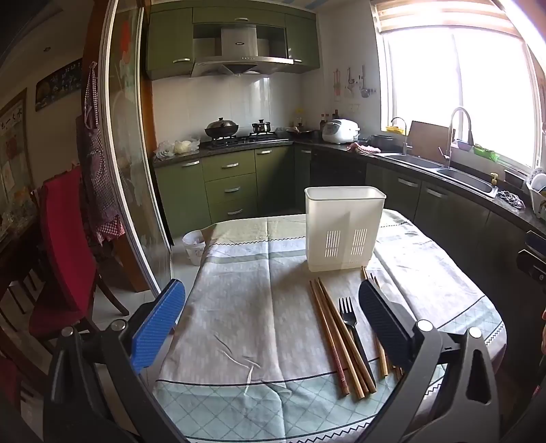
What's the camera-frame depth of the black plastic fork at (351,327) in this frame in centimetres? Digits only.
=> 27.9
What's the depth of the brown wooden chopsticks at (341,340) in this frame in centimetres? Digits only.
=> 26.0
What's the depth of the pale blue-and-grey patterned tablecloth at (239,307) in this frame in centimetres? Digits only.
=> 34.0
